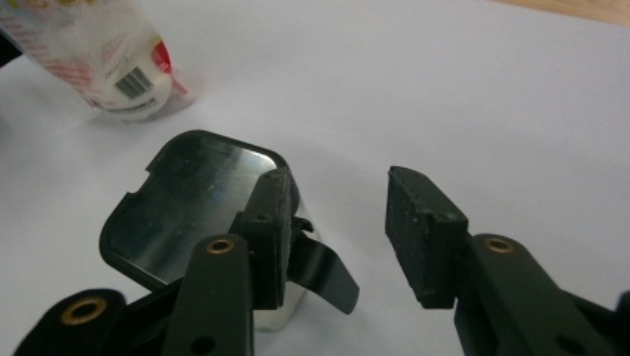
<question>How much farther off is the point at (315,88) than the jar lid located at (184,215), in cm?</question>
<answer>About 14.4 centimetres</answer>
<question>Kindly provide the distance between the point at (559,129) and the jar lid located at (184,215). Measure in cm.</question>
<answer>About 23.7 centimetres</answer>
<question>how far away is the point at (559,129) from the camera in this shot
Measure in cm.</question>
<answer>About 21.4 centimetres</answer>
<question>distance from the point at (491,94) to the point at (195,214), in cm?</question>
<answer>About 22.5 centimetres</answer>
